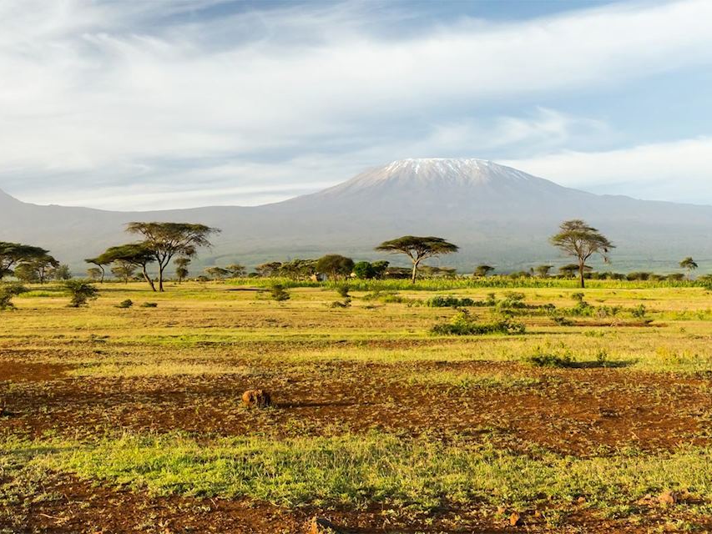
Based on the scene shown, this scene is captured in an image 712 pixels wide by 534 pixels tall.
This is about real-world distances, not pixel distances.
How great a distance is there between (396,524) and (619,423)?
4.83 m

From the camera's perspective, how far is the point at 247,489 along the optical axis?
19.5 ft

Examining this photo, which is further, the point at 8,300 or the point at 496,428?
the point at 8,300

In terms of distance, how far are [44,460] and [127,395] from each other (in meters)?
3.83

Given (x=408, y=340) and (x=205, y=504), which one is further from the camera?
(x=408, y=340)

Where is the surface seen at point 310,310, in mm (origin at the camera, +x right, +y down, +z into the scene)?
(-1959, 1856, 30390)

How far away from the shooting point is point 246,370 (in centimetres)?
1330

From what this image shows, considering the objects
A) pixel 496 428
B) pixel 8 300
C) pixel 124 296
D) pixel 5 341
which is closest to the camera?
pixel 496 428

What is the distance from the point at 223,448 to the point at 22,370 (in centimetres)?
772

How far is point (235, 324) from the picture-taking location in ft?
77.6

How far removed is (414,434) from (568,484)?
2.23 meters

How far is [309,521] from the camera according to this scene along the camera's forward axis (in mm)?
5226

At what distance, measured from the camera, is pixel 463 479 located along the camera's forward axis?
20.8ft

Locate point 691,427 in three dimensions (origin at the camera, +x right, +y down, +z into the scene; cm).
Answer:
(395, 191, 888)

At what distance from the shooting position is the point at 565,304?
3521cm

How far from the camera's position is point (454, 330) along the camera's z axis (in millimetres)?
21003

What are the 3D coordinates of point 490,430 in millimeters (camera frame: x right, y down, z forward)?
(1529, 1895, 8475)

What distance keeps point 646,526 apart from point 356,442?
123 inches

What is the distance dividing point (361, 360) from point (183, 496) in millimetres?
9276

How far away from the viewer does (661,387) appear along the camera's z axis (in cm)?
1178

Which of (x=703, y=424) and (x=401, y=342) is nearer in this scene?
(x=703, y=424)

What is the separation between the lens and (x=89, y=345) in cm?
1757

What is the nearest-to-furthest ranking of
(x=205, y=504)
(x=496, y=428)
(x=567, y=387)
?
(x=205, y=504), (x=496, y=428), (x=567, y=387)
